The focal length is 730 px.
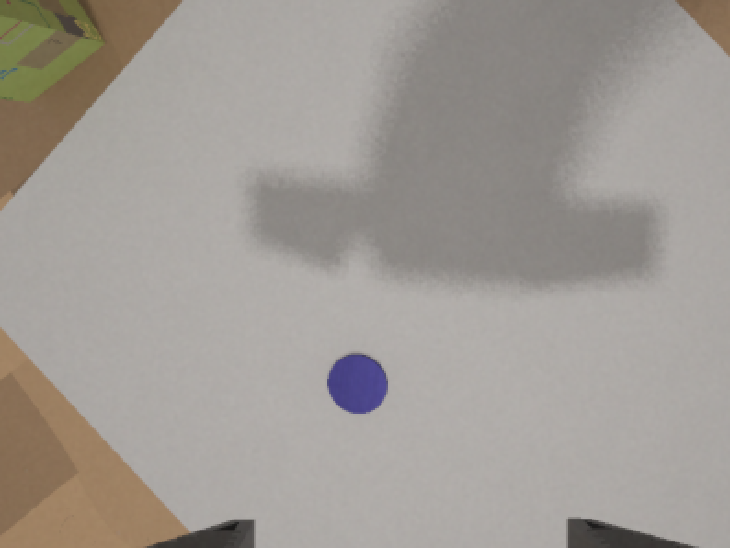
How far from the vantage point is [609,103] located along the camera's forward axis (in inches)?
9.86

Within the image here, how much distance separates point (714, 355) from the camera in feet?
0.845

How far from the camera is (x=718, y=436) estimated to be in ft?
0.859

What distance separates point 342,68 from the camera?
266 millimetres

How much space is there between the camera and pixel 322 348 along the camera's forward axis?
286 mm

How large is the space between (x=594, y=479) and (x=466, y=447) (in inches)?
1.92

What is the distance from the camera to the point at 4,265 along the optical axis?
1.007ft

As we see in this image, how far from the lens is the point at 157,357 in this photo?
0.985 feet

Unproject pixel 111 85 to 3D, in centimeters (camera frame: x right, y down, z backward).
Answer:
(-9.9, -7.4, -28.5)

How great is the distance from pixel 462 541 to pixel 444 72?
7.07 inches

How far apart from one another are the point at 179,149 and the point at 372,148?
0.076 metres

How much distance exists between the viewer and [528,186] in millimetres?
260

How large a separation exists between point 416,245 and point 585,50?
3.59 inches

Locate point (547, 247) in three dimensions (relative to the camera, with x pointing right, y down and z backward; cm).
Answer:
(6.6, -1.0, -26.3)
